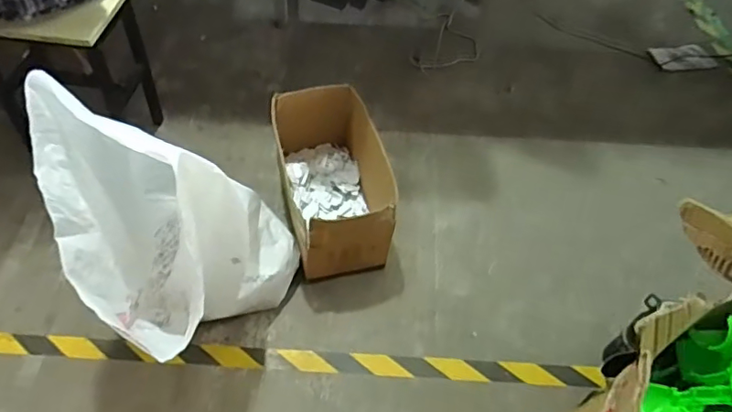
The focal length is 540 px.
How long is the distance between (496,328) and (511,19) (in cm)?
125.4

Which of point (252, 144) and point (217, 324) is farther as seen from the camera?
point (252, 144)

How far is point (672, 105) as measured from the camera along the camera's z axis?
175.3 cm

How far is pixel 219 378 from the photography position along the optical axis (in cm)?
116.0

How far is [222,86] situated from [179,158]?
109.1 centimetres

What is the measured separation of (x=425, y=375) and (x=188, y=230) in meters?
0.657

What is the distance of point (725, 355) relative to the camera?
0.566 metres

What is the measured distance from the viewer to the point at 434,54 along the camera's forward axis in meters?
1.832

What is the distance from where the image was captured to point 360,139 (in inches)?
57.19

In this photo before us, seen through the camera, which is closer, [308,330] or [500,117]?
[308,330]

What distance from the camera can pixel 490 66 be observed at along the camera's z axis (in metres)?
1.869

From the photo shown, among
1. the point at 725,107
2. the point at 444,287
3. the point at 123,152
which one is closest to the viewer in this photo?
the point at 123,152

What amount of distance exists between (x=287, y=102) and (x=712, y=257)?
3.288ft

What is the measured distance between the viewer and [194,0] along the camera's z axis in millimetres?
2068

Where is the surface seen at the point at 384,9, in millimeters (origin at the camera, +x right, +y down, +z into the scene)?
(72, -787, 2119)

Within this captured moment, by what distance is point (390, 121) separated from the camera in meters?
1.712

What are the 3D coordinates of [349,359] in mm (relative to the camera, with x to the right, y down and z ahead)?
(-39, 341, 1221)

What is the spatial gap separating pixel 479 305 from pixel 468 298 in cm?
2.9

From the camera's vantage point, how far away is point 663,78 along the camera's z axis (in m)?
1.872

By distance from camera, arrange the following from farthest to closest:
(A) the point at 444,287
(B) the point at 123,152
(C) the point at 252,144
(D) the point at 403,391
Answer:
(C) the point at 252,144 > (A) the point at 444,287 > (D) the point at 403,391 > (B) the point at 123,152

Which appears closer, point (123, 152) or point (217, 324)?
point (123, 152)

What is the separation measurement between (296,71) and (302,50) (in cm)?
12.3

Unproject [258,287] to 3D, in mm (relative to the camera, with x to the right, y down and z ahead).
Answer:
(-234, 173, 1155)
